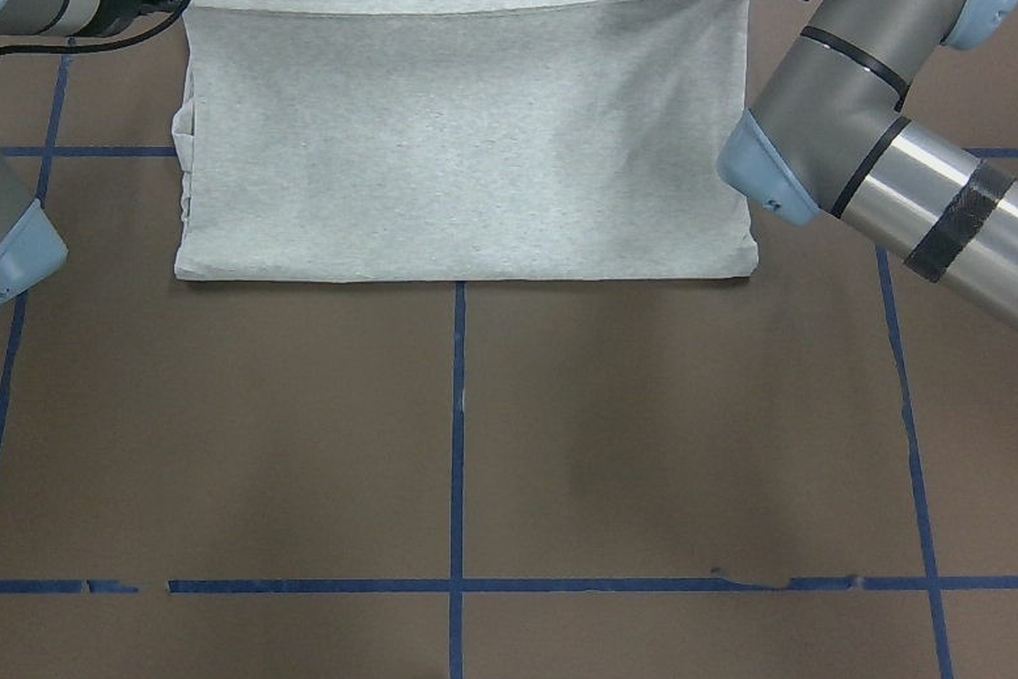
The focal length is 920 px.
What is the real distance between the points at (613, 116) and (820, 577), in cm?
45.5
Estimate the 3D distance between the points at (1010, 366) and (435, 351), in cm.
51.9
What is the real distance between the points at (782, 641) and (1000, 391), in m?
0.30
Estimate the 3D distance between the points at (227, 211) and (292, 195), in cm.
6.2
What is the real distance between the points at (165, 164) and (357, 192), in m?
0.19
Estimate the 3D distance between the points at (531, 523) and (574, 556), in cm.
4.4
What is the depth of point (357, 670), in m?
0.73
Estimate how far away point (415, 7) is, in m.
0.86
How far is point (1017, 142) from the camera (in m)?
0.91
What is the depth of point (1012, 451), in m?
0.80
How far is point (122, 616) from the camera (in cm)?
74.4
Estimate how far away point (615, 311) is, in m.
0.84
